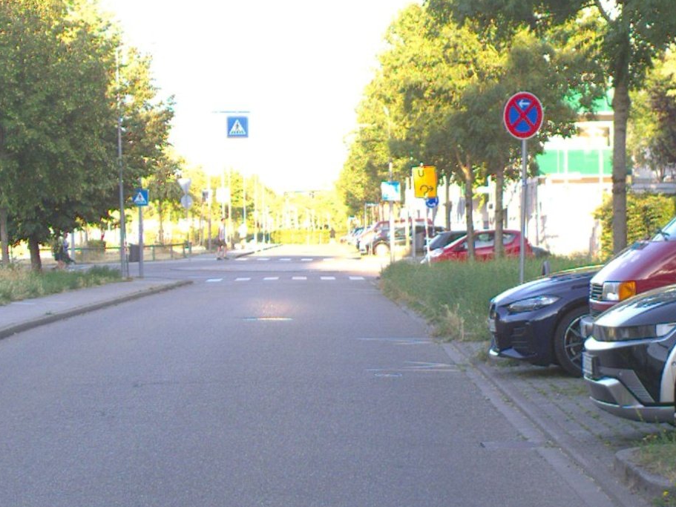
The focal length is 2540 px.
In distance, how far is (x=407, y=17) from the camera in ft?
234

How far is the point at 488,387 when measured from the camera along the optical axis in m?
23.1

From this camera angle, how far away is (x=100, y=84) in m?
60.2

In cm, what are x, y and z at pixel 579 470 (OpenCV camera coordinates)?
(147, 132, 1552)

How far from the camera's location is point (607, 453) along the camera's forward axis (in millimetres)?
16171

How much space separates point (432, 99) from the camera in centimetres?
7106

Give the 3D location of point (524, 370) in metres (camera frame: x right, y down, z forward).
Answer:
(1.81, 1.13, 24.76)

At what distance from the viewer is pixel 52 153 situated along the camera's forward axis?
202ft

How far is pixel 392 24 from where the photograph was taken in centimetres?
7103

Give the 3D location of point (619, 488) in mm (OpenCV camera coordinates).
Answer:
(1607, 1328, 14520)

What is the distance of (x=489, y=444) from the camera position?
1732 centimetres

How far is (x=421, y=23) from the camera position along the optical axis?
2379 inches
